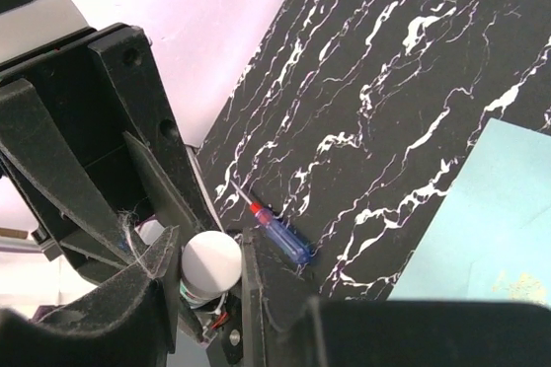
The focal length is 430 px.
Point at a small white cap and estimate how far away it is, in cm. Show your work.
Pixel: (211, 255)
Edge pixels: (211, 231), (211, 298)
Size in the image = 298 - 231 = 67 px
Physical size ≈ 2.1 cm
Depth = focal length * physical size / size in the image = 430 * 2.1 / 67 = 13.5 cm
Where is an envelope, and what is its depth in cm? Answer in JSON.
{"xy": [543, 191], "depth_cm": 30.5}
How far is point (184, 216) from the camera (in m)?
0.184
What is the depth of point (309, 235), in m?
0.492
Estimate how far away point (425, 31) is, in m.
0.420
